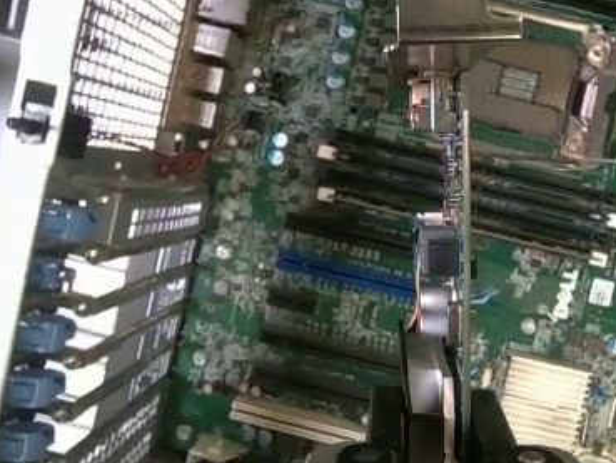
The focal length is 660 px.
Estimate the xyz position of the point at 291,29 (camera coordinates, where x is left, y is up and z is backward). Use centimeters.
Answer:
(0.8, 10.2, -33.0)

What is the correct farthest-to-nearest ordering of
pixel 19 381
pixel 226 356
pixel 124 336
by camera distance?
1. pixel 226 356
2. pixel 124 336
3. pixel 19 381

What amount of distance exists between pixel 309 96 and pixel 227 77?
0.139 ft

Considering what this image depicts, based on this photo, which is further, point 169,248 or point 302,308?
point 302,308

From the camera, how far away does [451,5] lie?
5.05 inches

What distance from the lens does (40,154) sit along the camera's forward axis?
20.7 cm

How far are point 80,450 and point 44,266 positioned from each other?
0.080 metres

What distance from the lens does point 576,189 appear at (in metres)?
0.318

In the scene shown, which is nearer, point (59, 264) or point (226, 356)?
point (59, 264)

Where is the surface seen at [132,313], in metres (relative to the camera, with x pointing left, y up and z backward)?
(0.074, -0.035, -0.293)

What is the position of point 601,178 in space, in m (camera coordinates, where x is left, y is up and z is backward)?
(-0.150, 0.027, -0.320)

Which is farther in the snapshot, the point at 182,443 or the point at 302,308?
the point at 182,443

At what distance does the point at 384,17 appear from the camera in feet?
1.088

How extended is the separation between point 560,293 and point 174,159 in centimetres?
20.5

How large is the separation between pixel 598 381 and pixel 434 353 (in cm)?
22.8

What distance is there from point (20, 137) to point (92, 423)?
129 mm

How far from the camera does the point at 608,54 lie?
1.018 feet

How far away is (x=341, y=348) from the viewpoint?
1.137 ft

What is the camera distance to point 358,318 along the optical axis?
13.64 inches

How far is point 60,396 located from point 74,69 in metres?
0.125

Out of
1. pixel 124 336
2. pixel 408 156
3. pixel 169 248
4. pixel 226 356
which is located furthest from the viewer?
pixel 226 356

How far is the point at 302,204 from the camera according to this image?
34.7 cm

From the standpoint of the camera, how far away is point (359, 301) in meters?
0.346
